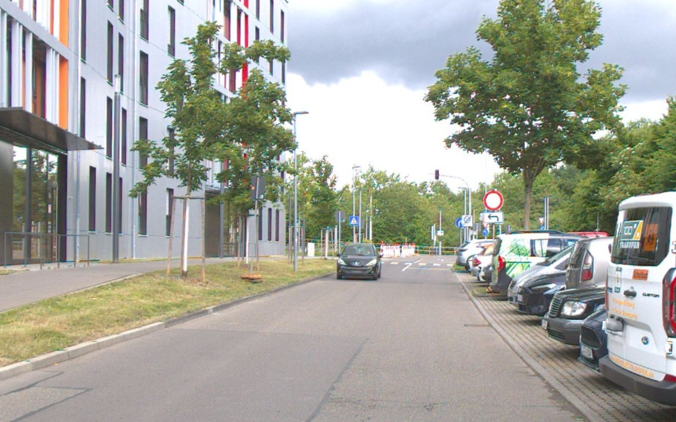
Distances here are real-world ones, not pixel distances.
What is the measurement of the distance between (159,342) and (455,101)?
16409 mm

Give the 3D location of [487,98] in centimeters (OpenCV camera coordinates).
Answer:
(450, -325, 2782)

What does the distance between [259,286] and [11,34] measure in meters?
9.60

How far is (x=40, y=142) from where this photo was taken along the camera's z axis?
27.4m

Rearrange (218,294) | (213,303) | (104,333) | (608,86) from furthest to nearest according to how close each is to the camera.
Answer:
(608,86), (218,294), (213,303), (104,333)

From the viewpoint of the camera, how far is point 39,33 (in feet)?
89.7

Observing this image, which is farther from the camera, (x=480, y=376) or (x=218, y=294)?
(x=218, y=294)

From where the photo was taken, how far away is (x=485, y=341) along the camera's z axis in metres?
15.1

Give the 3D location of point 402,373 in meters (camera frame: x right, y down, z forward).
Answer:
(0.78, 1.87, 11.13)

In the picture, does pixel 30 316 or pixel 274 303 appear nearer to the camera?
pixel 30 316

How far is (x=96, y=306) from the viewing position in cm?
1575

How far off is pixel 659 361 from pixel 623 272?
3.43 ft

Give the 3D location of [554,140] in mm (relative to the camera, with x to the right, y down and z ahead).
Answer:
(6426, -1983, 27165)

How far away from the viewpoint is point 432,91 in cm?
2757

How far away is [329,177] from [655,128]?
21.2 m

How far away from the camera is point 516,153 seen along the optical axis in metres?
27.9

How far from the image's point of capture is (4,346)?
444 inches

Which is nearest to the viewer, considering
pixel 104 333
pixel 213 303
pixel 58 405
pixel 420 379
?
pixel 58 405

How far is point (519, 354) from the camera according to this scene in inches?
527

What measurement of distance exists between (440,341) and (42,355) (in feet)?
20.8

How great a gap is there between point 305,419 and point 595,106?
22.3 meters

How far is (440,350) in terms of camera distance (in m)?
13.7

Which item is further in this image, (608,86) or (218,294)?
(608,86)
